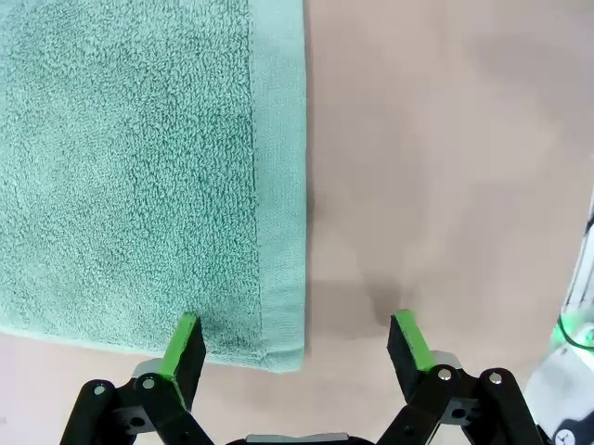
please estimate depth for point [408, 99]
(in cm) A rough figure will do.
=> 12
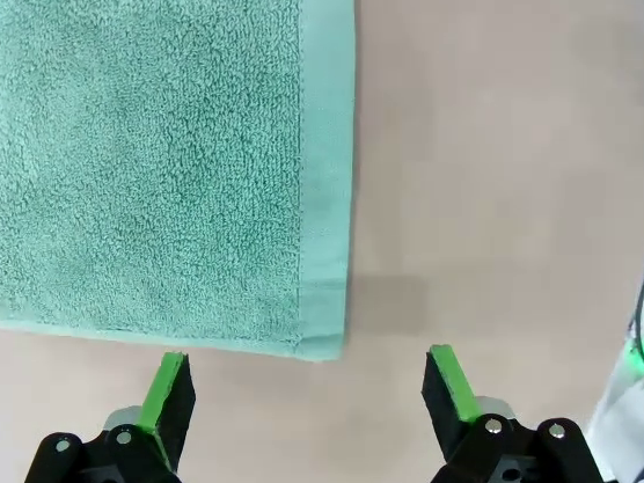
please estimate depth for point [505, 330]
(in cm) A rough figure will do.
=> 18
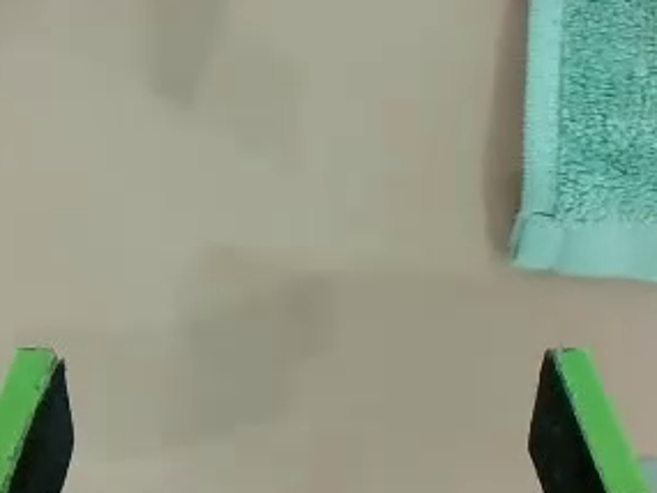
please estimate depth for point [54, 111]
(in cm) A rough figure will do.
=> 18
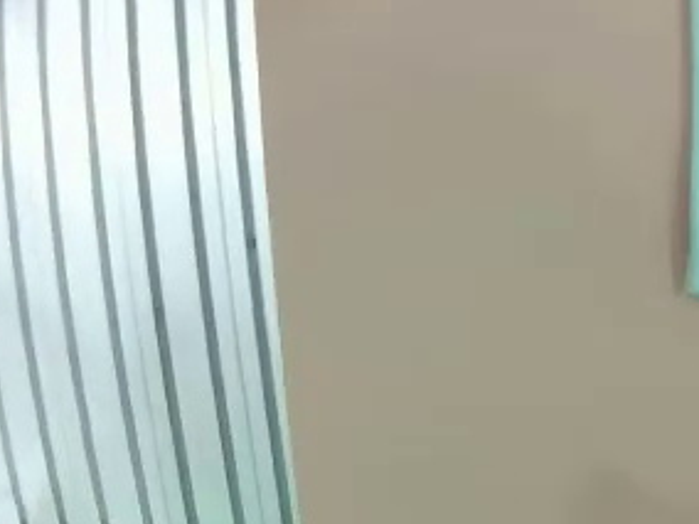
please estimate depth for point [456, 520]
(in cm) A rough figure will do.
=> 36
